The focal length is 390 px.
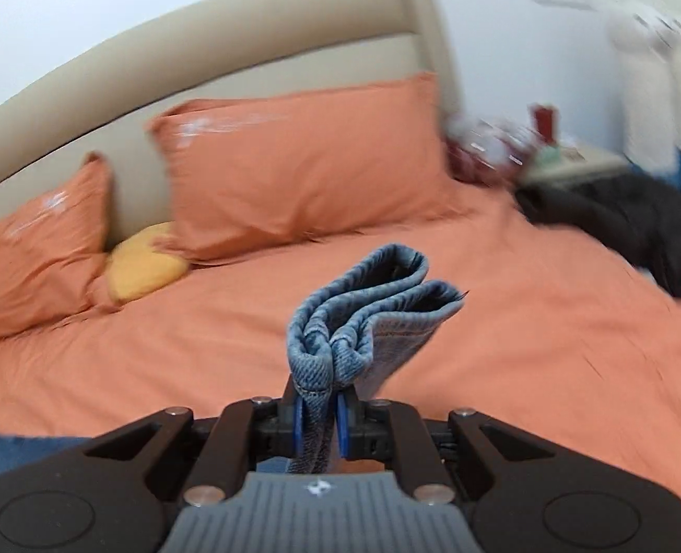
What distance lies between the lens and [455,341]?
1.469 feet

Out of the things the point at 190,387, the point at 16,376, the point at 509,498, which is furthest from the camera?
the point at 16,376

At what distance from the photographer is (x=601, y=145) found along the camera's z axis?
1.26 metres

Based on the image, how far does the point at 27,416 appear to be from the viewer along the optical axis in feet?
1.51

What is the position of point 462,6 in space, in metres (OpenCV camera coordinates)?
(0.397, -0.871, 0.983)

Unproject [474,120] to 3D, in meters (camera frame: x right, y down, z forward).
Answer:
(0.358, -0.417, 0.930)

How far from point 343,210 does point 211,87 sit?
0.50 meters

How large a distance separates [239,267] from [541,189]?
608 millimetres

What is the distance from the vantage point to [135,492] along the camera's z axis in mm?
51

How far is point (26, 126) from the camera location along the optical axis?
78.5cm

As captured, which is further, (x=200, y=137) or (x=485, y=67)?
(x=485, y=67)

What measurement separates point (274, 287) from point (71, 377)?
398mm

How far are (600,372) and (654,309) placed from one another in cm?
15.9

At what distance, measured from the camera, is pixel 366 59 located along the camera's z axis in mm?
942

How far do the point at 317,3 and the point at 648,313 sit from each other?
39.67 inches

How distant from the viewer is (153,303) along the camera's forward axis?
70.0 cm

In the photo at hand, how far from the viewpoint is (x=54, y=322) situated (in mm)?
725

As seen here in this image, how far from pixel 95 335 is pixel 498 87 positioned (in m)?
1.32

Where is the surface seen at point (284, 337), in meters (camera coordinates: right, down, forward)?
(-0.078, 0.084, 0.528)

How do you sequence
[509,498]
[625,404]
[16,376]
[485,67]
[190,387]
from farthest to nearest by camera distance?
[485,67] → [16,376] → [190,387] → [625,404] → [509,498]

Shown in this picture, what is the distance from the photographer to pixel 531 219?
0.68m

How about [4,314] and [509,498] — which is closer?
[509,498]

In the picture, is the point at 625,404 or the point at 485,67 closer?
the point at 625,404
